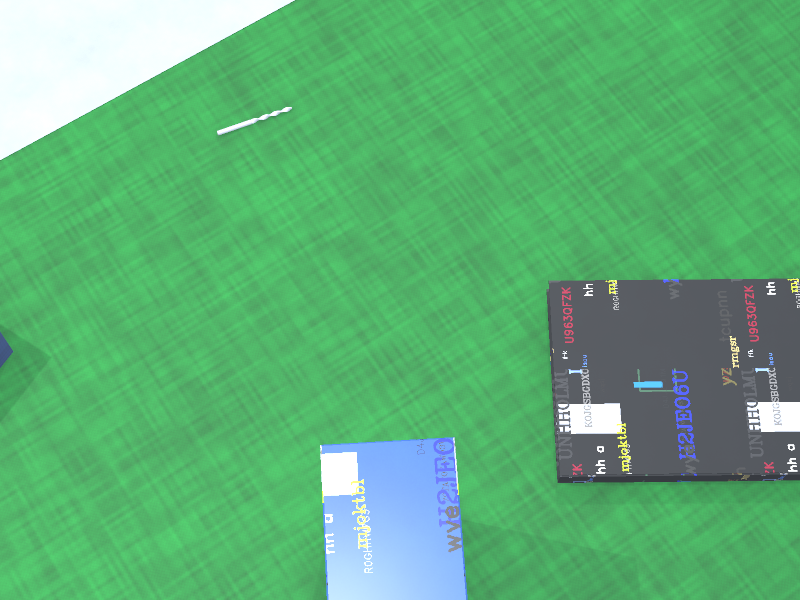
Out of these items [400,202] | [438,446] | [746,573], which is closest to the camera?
[438,446]

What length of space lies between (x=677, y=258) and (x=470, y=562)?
245 mm

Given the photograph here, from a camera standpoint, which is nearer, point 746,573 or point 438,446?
point 438,446

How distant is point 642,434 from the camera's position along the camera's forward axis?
896 mm

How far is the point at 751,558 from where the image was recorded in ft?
2.89

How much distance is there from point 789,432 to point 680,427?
6.7cm

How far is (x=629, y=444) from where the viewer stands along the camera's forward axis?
35.17 inches

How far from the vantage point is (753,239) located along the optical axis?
3.163ft

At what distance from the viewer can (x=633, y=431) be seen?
2.941ft

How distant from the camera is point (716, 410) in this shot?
902 mm

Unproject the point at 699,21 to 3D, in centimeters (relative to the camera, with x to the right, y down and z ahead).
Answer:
(21.1, -19.6, 103.0)

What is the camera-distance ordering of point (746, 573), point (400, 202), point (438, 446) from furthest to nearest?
1. point (400, 202)
2. point (746, 573)
3. point (438, 446)

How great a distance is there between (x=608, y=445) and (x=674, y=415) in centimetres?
4.6

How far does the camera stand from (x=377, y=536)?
2.377ft

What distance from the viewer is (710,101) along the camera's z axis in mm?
1004

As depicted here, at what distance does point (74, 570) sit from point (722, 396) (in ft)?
1.34

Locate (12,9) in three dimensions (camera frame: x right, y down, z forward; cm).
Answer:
(-55.6, -41.7, 209.7)

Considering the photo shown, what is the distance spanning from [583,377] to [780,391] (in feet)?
0.40

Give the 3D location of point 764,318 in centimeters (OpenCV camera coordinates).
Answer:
(23.1, 1.2, 92.6)

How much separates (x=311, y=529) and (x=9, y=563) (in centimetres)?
18.2

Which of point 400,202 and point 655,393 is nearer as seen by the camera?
point 655,393

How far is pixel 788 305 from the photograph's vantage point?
93.0 cm
